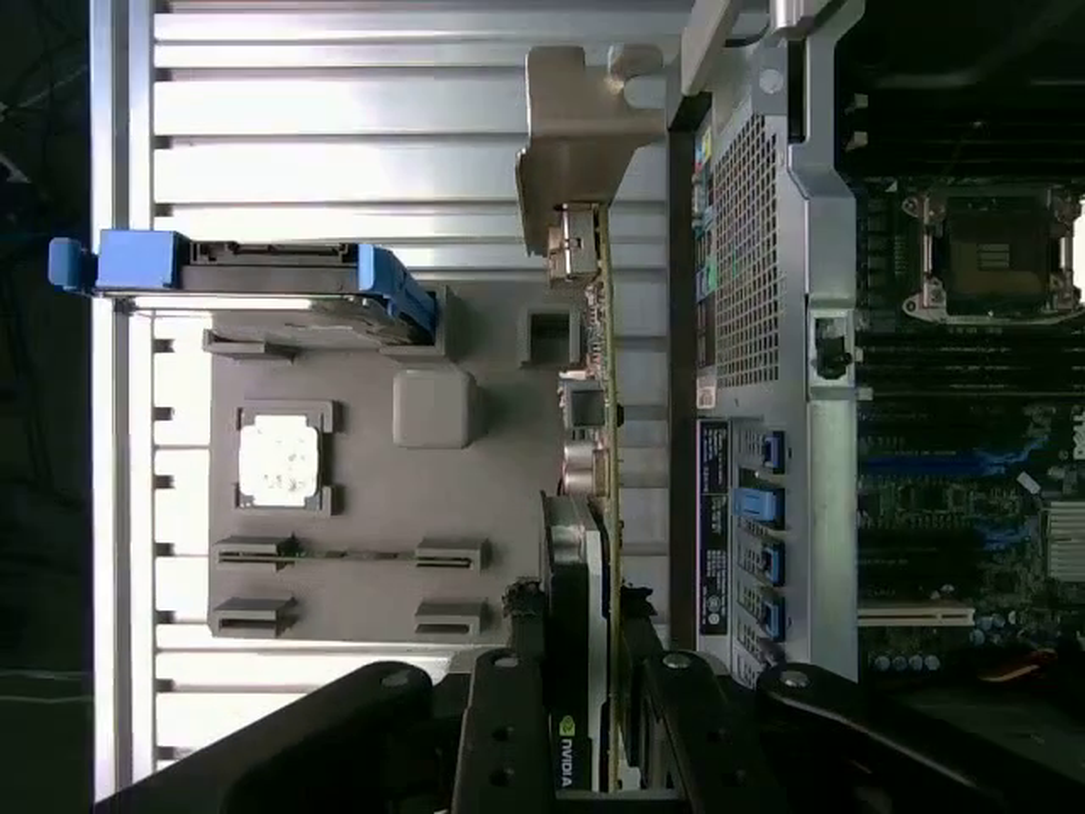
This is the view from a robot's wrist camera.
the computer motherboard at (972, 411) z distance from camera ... 36.7 cm
